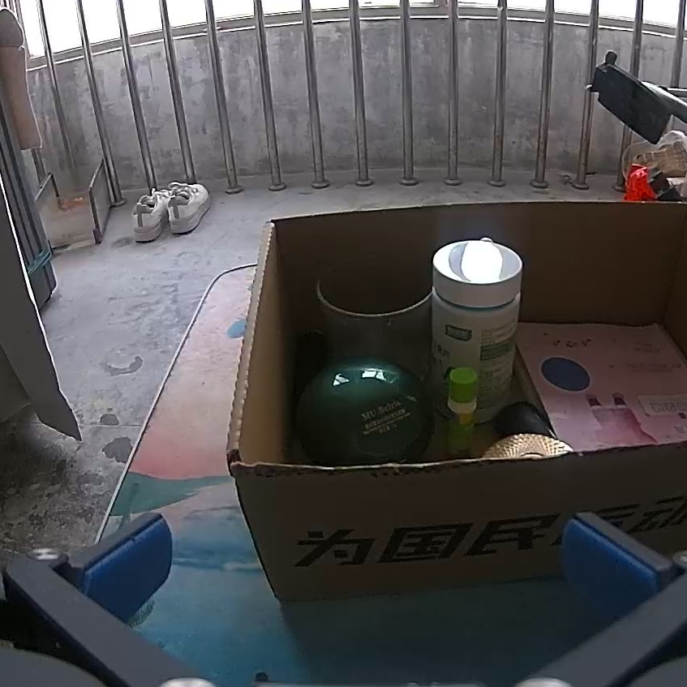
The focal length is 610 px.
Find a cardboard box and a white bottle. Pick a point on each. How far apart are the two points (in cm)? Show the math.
Cardboard box: at (525, 522), depth ~ 26.3 cm
White bottle: at (476, 319), depth ~ 35.8 cm
Difference in the image plane ~ 10.1 cm
Depth difference = 35.8 - 26.3 = 9.5 cm
Distance = sqrt(difference in the image plane**2 + depth difference**2) = sqrt(10.1**2 + 9.5**2) = 13.9 cm
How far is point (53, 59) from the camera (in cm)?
170.2
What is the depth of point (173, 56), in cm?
174.6
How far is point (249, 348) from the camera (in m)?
0.292
